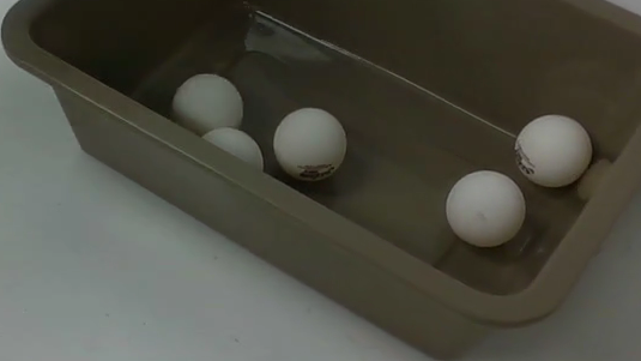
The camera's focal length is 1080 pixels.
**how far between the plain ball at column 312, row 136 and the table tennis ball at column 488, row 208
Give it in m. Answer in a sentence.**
The segment joining the plain ball at column 312, row 136 and the table tennis ball at column 488, row 208 has a length of 0.101 metres.

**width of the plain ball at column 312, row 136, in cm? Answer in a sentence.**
Width-wise, the plain ball at column 312, row 136 comes in at 4.0 centimetres.

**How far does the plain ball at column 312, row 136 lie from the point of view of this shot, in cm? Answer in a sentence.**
The distance between the lens and the plain ball at column 312, row 136 is 58.9 centimetres.

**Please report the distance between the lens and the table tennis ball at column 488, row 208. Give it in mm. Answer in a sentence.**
The depth of the table tennis ball at column 488, row 208 is 554 millimetres.

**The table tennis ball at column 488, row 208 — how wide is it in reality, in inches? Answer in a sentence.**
The real-world width of the table tennis ball at column 488, row 208 is close to 1.5 inches.

